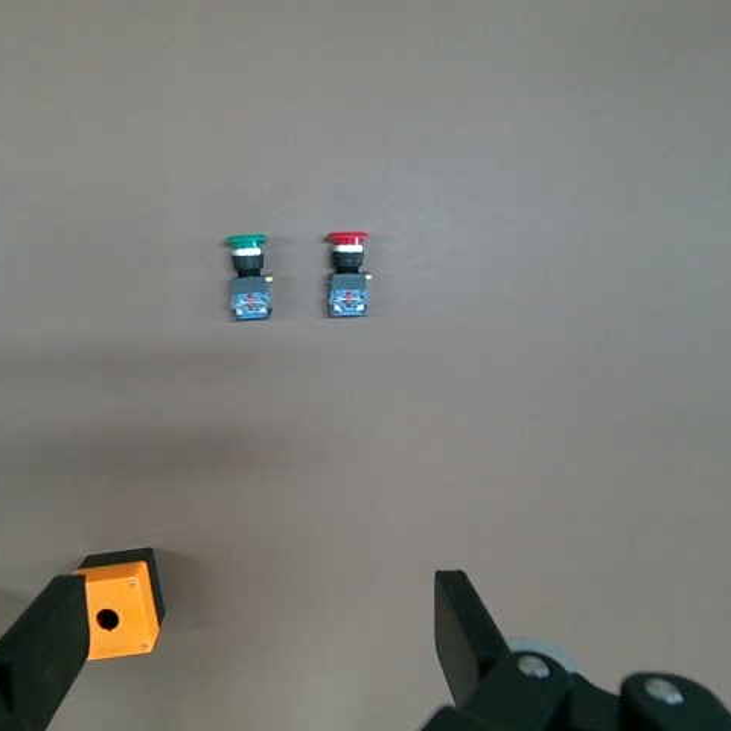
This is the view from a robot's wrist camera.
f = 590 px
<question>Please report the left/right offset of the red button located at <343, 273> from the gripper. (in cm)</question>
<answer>right 5.5 cm</answer>
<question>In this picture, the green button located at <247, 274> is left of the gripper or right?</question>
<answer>left</answer>
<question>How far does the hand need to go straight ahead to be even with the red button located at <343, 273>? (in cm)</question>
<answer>40.1 cm</answer>
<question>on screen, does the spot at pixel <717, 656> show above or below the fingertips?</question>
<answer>below</answer>
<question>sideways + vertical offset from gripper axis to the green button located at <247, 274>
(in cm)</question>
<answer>left 3.5 cm and up 10.1 cm</answer>
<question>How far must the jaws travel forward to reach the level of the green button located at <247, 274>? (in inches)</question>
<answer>15.8 in</answer>
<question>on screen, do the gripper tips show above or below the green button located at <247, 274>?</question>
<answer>below</answer>
